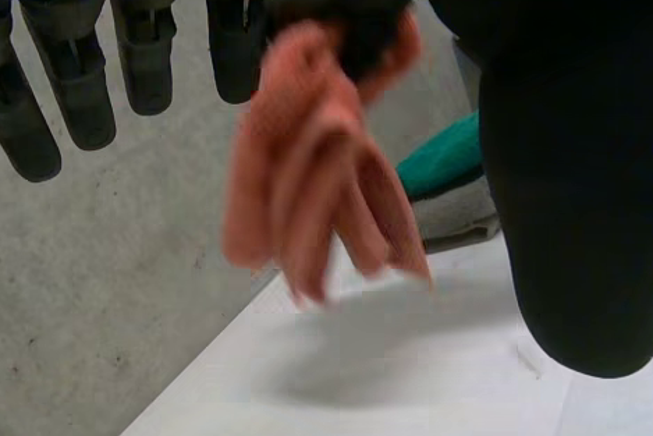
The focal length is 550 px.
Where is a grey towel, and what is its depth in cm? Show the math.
Pixel: (460, 218)
Edges: (448, 191), (466, 244)
Size in pixels = sqrt((466 - 448)^2 + (244 - 191)^2) = 56 px
Physical size ≈ 6.6 cm
Depth = focal length * physical size / size in pixels = 550 * 6.6 / 56 = 64.8 cm
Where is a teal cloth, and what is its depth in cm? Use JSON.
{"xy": [450, 155], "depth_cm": 60.0}
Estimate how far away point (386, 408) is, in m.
0.44
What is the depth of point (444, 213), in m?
0.60
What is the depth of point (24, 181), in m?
0.70
